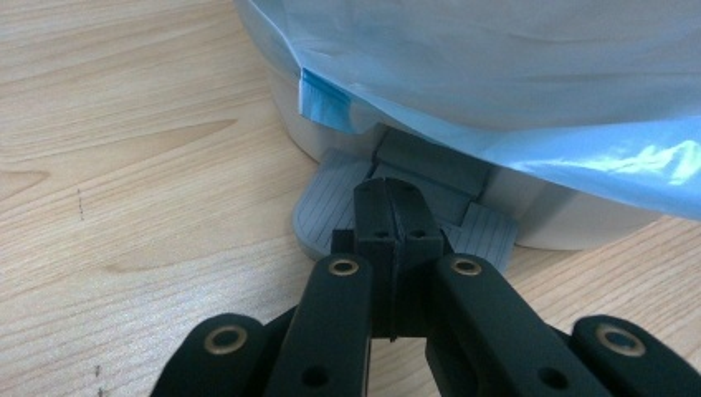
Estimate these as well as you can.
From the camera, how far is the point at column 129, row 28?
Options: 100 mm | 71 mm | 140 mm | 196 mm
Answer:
196 mm
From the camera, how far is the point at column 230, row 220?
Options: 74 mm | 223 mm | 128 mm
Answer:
128 mm
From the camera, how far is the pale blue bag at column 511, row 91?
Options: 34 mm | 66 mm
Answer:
66 mm
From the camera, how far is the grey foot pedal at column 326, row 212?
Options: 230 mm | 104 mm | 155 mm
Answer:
104 mm
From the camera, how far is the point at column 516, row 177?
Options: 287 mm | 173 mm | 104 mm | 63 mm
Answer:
104 mm
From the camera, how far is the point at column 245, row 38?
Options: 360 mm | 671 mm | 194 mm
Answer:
194 mm
